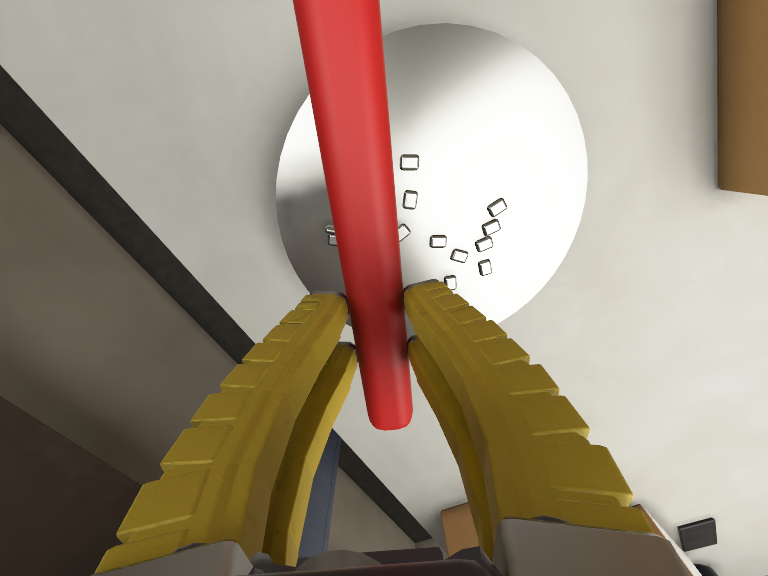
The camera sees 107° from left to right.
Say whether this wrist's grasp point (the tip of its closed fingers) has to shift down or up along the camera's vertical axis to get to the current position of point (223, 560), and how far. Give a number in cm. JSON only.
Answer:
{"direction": "down", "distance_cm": 2.4}

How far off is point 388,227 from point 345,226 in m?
0.02

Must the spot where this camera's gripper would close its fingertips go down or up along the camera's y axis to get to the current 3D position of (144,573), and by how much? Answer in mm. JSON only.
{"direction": "down", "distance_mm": 25}

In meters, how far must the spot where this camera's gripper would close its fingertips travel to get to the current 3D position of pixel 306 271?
0.33

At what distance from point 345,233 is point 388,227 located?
18mm

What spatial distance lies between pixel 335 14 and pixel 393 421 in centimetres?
17.9

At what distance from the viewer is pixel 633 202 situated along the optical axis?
0.48 m

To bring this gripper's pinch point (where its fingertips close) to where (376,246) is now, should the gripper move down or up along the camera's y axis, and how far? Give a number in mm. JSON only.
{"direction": "up", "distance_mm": 38}

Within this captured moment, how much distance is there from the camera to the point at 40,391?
2.674 ft

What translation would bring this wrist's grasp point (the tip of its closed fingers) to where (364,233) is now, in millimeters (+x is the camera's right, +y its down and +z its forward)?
(-5, -43, -28)

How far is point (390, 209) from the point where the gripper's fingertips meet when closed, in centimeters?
6.0

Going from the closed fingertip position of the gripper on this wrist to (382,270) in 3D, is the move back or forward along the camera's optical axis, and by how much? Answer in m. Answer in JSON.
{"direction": "back", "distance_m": 0.021}

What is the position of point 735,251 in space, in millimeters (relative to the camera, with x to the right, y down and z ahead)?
(635, -66, 519)

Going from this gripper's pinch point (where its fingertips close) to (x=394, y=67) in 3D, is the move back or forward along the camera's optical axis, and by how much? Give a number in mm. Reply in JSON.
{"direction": "forward", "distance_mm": 194}

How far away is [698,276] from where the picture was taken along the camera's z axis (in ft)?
1.77

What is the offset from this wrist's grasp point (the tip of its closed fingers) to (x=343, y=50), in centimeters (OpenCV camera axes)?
(-1.0, -9.6, -5.4)

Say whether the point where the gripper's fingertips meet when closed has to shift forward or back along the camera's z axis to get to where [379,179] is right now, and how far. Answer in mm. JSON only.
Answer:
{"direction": "back", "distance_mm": 36}

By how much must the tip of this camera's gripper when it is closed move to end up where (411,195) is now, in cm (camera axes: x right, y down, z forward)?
(4.0, -14.8, 24.9)

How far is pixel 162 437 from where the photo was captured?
1.04 meters

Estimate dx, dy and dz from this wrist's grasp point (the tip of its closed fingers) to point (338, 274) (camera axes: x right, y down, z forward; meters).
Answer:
(-0.070, -0.042, 0.310)
